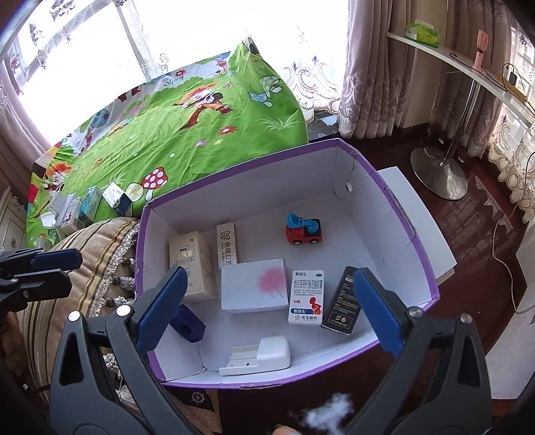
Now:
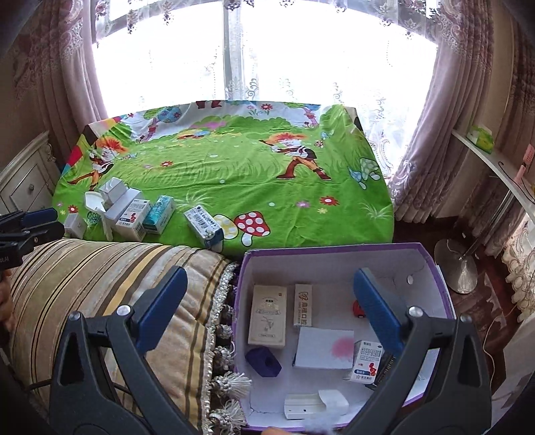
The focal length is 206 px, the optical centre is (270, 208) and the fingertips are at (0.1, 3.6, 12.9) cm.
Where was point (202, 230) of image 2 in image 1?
[112, 201]
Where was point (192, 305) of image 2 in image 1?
[91, 262]
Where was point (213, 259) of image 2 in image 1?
[121, 222]
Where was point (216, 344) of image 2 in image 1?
[116, 295]
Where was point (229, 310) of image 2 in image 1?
[132, 263]
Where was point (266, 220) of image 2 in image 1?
[166, 171]
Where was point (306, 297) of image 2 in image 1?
[228, 236]
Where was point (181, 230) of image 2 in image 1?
[105, 210]
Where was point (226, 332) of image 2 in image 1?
[127, 282]
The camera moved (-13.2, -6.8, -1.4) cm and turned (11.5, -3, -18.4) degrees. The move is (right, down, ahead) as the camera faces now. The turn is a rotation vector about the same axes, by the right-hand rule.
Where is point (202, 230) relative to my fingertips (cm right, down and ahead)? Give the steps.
Match in image 1: (112, 201)
Lens distortion: too large to triangulate
Depth ≈ 28.7 cm
Right of the camera ≈ -9.9 cm
Down from the camera ≈ 3.2 cm
Offset = (right, down, depth) - fingertips = (-9.9, 3.2, 28.7) - (0.1, 3.6, 12.9) = (-10.0, -0.4, 15.8) cm
Between the fingers? no
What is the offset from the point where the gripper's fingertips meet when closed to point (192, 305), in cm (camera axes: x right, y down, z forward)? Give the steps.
Match in image 1: (91, 262)
Lens distortion: too large to triangulate
Depth ≈ 17.4 cm
Right of the camera ≈ -7.6 cm
Down from the camera ≈ 9.4 cm
Offset = (right, down, depth) - fingertips = (-7.6, 9.4, 17.4) - (0.1, 3.6, 12.9) = (-7.7, 5.8, 4.5) cm
Between the fingers? no
